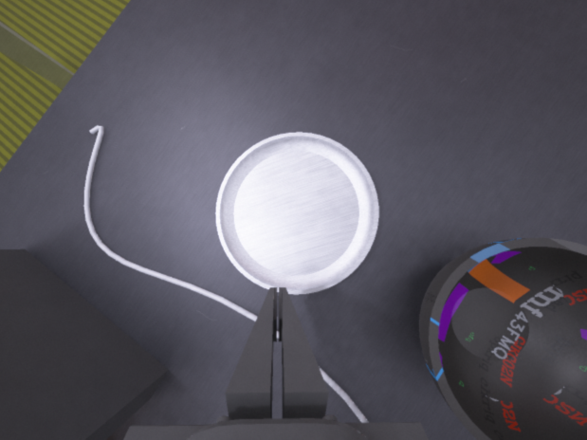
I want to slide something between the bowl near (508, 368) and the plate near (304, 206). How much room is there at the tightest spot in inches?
1.7
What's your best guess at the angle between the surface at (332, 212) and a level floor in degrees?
0
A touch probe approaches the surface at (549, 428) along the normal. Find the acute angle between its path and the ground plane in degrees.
27
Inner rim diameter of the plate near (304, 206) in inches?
4.9
